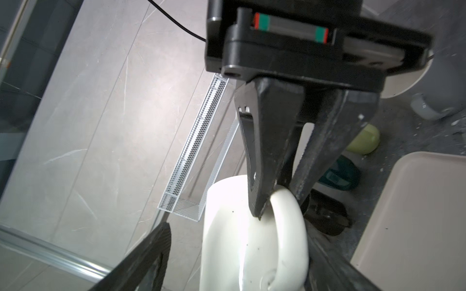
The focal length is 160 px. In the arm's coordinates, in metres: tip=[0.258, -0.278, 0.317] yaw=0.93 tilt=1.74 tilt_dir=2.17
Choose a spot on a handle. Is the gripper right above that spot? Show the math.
Handle: pixel (290, 214)
Spot straight below the gripper: (263, 248)
Offset right in the image: about 0.027 m
Offset up in the image: about -0.010 m (measured parallel to the ground, though from here the point appears above the landing spot)
Image right, in the arm's axes = (cos(yaw), sin(yaw)) = (cos(0.93), sin(0.93)) = (0.598, 0.802)
Image up, in the arm's axes = (-sin(yaw), cos(yaw)) = (-0.802, 0.598)
Move = offset right * image right + offset up * image up = 0.027 * (0.598, 0.802) + (-0.010) * (-0.802, 0.598) = (0.024, 0.016) m
New position = tip + move = (0.258, -0.278) + (0.024, 0.016) = (0.282, -0.262) m
Length of the move = sqrt(0.024^2 + 0.016^2) = 0.029 m
Lined up (within 0.02 m)? 0.029 >= 0.02, so no
